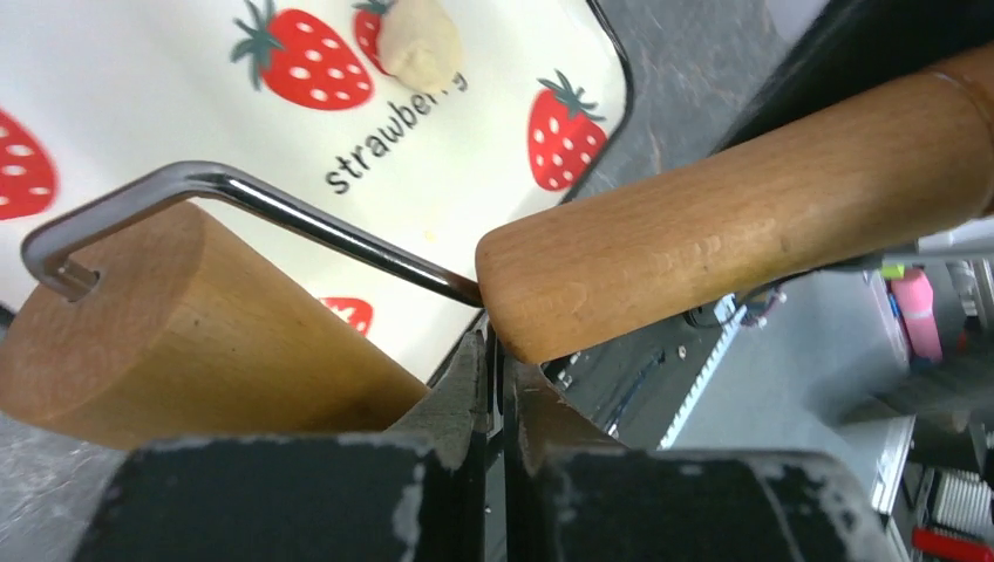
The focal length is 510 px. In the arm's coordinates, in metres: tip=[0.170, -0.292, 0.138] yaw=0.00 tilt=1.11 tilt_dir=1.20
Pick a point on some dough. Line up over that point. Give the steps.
Dough: at (419, 43)
Going straight down, the gripper lands at: (350, 343)
Offset right in the image ≈ 0.017 m
Offset up in the image ≈ 0.147 m
Image right, in the arm's axes = (cos(yaw), sin(yaw)) = (cos(0.00), sin(0.00)) = (1.000, 0.000)
Image up, in the arm's axes = (-sin(yaw), cos(yaw)) = (0.000, 1.000)
Move = offset right × image right + offset up × image up = 0.017 × (1.000, 0.000) + 0.147 × (0.000, 1.000) = (0.017, 0.147) m
Target = tip + move = (0.170, -0.292) + (0.017, 0.147) = (0.187, -0.145) m
Length of the move = √(0.017² + 0.147²) = 0.148 m
Lined up before moving (within 0.02 m)? 0.148 ≥ 0.02, so no
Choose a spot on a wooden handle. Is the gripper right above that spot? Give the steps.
Wooden handle: at (867, 176)
Going straight down, the gripper lands at: (350, 343)
Offset right in the image ≈ 0.006 m
Offset up in the image ≈ 0.028 m
Image right, in the arm's axes = (cos(yaw), sin(yaw)) = (cos(0.00), sin(0.00)) = (1.000, 0.000)
Image up, in the arm's axes = (-sin(yaw), cos(yaw)) = (0.000, 1.000)
Move = offset right × image right + offset up × image up = 0.006 × (1.000, 0.000) + 0.028 × (0.000, 1.000) = (0.006, 0.028) m
Target = tip + move = (0.170, -0.292) + (0.006, 0.028) = (0.176, -0.264) m
Length of the move = √(0.006² + 0.028²) = 0.029 m
Lined up (within 0.02 m)? 0.029 ≥ 0.02, so no
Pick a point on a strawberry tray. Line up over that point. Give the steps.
Strawberry tray: at (426, 166)
Going straight down, the gripper lands at: (350, 343)
Offset right in the image ≈ 0.038 m
Offset up in the image ≈ 0.096 m
Image right, in the arm's axes = (cos(yaw), sin(yaw)) = (cos(0.00), sin(0.00)) = (1.000, 0.000)
Image up, in the arm's axes = (-sin(yaw), cos(yaw)) = (0.000, 1.000)
Move = offset right × image right + offset up × image up = 0.038 × (1.000, 0.000) + 0.096 × (0.000, 1.000) = (0.038, 0.096) m
Target = tip + move = (0.170, -0.292) + (0.038, 0.096) = (0.208, -0.196) m
Length of the move = √(0.038² + 0.096²) = 0.103 m
Lined up before moving (within 0.02 m)? 0.103 ≥ 0.02, so no
